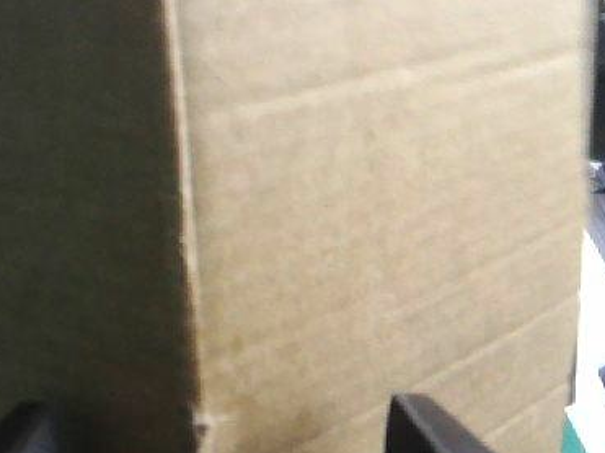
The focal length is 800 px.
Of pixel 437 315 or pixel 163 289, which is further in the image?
pixel 437 315

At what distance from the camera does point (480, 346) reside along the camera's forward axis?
16.2 centimetres

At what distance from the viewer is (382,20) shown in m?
0.12

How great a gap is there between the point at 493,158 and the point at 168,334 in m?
0.08

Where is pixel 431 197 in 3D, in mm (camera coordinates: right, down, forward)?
(22, -5, 141)

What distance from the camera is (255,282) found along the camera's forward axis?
11.1 centimetres

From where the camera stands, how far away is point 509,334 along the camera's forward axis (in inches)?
6.72

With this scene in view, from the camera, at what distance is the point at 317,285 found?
0.12 metres

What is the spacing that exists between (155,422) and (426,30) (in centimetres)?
7.5

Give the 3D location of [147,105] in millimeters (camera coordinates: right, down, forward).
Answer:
(-19, -15, 97)

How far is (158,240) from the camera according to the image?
0.10 m

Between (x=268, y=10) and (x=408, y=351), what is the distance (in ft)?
0.22

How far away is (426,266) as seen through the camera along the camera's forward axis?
144mm

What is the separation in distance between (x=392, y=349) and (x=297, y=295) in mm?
28

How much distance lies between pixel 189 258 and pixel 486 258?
0.08 m

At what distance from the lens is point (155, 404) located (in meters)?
0.11

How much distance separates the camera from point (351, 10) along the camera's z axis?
0.391 feet

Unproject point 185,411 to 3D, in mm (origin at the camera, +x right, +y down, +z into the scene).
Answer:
(-16, 25, 106)

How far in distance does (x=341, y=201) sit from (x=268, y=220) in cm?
1.6

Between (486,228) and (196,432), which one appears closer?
(196,432)

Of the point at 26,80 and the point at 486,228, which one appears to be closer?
the point at 26,80
